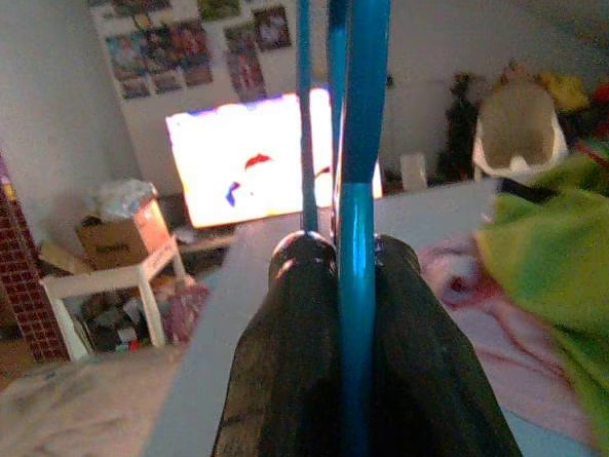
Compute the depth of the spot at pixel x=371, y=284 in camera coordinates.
6.9 centimetres
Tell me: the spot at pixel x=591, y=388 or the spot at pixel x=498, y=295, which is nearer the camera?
the spot at pixel x=591, y=388
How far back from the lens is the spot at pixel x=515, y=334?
24.8 centimetres
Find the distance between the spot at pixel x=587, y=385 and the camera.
20.2 centimetres
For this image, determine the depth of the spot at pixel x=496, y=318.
26.8 centimetres
